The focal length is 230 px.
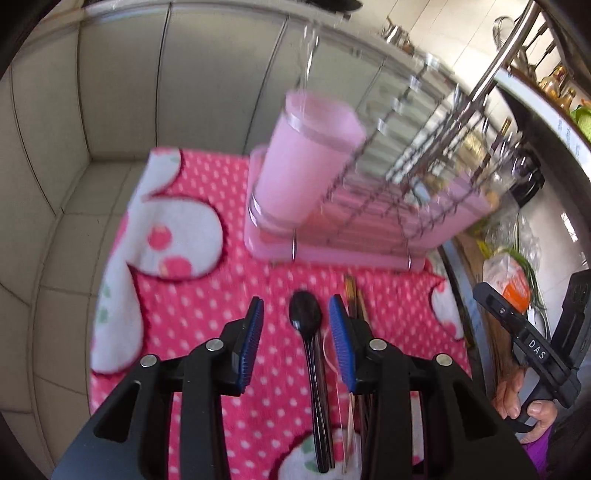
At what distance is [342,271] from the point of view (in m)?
0.28

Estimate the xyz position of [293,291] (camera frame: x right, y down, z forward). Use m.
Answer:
(-0.003, 0.052, 0.244)

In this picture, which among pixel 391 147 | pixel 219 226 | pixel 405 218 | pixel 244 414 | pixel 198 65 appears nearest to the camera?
pixel 244 414

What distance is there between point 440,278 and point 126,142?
3.842 feet

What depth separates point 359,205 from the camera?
296mm

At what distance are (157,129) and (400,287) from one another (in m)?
0.98

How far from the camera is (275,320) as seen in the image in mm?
219

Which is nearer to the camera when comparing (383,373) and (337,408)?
(383,373)

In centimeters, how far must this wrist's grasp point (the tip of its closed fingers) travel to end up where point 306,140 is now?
9.9

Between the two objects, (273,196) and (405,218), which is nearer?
(273,196)

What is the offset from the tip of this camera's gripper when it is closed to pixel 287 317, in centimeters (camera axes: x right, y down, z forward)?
(-0.9, 4.1, 9.5)

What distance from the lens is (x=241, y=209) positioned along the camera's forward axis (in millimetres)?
276

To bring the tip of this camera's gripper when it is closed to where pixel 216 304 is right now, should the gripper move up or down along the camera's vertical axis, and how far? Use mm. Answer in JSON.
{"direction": "down", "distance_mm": 25}

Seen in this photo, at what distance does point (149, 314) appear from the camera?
17.5 cm

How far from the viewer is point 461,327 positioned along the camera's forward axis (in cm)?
30.2

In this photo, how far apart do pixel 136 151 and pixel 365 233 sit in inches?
40.00

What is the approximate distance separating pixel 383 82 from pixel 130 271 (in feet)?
3.24

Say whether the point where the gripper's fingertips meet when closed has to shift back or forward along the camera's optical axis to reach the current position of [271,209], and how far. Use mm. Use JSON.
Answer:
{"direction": "forward", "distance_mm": 69}

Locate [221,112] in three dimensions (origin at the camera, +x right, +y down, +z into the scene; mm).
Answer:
(-284, -500, 734)

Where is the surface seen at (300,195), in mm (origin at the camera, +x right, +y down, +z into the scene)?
(4, -39, 182)

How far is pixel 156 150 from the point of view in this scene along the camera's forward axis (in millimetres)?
273

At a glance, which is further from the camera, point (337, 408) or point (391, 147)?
point (391, 147)

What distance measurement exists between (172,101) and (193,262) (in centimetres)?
77.0

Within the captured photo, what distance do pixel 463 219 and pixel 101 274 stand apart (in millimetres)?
916

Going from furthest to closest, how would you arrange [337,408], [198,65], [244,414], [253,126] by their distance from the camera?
[253,126] → [198,65] → [337,408] → [244,414]

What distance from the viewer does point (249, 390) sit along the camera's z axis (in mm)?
172

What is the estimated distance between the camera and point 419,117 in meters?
0.85
